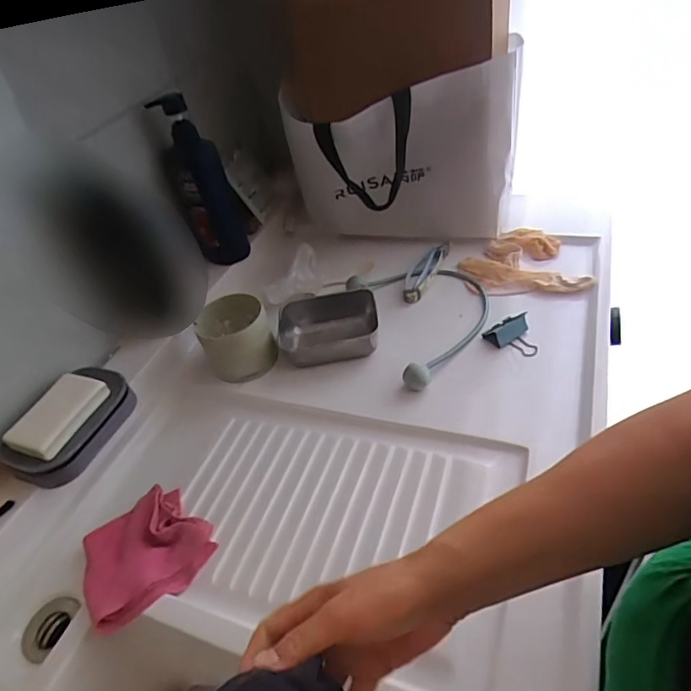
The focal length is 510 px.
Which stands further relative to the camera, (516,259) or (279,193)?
(279,193)

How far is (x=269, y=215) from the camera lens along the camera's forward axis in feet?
3.133

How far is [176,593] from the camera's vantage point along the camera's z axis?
0.499 metres

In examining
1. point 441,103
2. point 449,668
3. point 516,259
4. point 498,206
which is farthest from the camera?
point 498,206

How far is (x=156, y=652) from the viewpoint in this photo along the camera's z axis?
0.552 m

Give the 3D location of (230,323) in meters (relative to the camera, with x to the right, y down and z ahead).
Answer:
(-0.165, -0.031, 0.731)

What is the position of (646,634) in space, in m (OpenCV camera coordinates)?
(0.188, 0.180, 0.318)

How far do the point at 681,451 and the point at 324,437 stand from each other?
1.256 feet

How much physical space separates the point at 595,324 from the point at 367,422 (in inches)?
14.24

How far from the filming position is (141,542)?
0.533m

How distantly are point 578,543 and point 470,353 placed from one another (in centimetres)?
36.5

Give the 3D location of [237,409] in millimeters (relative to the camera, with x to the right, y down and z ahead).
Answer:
(-146, 86, 692)

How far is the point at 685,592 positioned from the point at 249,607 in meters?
0.350

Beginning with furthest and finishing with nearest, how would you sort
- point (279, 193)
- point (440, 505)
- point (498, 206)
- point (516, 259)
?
1. point (279, 193)
2. point (498, 206)
3. point (516, 259)
4. point (440, 505)

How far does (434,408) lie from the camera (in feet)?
2.296

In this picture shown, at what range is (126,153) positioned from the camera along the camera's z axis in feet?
2.381

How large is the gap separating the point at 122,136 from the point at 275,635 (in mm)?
665

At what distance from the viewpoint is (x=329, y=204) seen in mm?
890

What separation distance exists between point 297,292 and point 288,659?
53.0 centimetres

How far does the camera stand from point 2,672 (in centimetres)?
47.6

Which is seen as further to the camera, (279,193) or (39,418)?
(279,193)

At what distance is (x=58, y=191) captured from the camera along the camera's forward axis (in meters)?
0.673

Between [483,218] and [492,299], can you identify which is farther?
[483,218]
